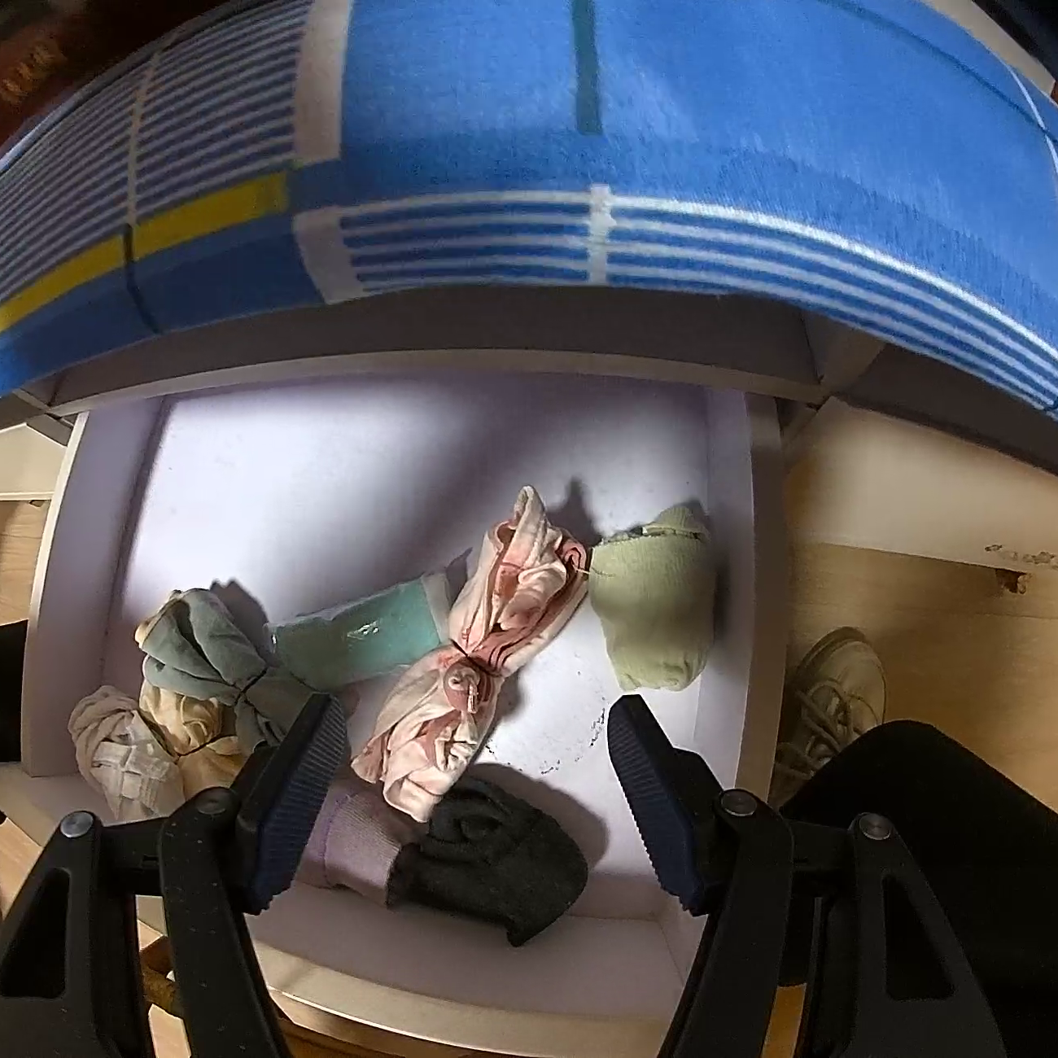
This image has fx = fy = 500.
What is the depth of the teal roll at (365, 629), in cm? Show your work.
True size: about 4.0 cm
Edge pixels: (356, 601), (381, 676)
Size in the image = sqrt((381 - 356)^2 + (676 - 601)^2) = 79 px
Depth = focal length * true size / size in the image = 500 * 4.0 / 79 = 25.3 cm
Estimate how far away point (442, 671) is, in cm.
21.8
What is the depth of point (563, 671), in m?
0.242
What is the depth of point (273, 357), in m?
0.188
